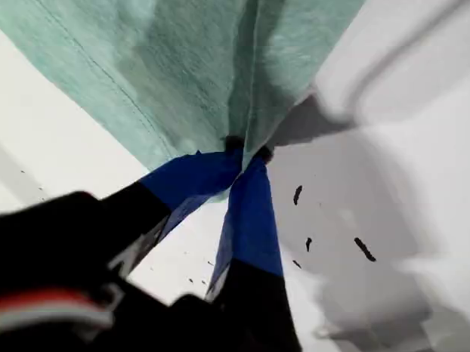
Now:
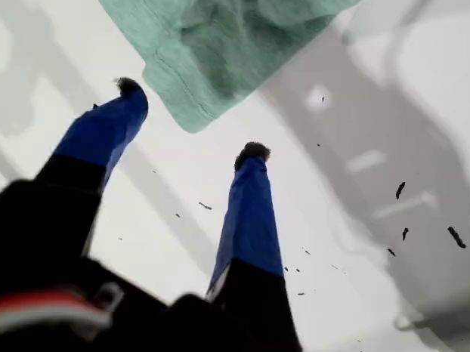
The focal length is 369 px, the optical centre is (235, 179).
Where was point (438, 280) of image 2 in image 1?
[351, 294]
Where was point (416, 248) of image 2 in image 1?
[323, 259]
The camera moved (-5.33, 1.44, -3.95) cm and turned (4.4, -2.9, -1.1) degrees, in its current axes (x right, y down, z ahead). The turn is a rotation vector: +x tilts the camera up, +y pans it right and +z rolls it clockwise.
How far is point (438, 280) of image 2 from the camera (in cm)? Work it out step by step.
Match in image 1: (351, 294)
Lens distortion: small
Corrected for the turn = (351, 294) rotated by (-4.4, 2.9, 1.1) degrees = (373, 331)
Disparity in x = 373 - 438 = -65 px
Pixels from centre = 373 - 235 = 138 px
Depth = (focal length · move right - pixels from centre · move ahead) / disparity = (369 · (-5.33) - 138 · (-3.95)) / (-65) = (-1966.77 - (-545.1)) / (-65) = -1421.67 / (-65) = 21.9 cm
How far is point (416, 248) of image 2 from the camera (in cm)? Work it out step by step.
Match in image 1: (323, 259)
Lens distortion: small
Corrected for the turn = (323, 259) rotated by (-4.4, 2.9, 1.1) degrees = (343, 292)
Disparity in x = 343 - 416 = -73 px
Pixels from centre = 343 - 235 = 108 px
Depth = (focal length · move right - pixels from centre · move ahead) / disparity = (369 · (-5.33) - 108 · (-3.95)) / (-73) = (-1966.77 - (-426.6)) / (-73) = -1540.17 / (-73) = 21.1 cm
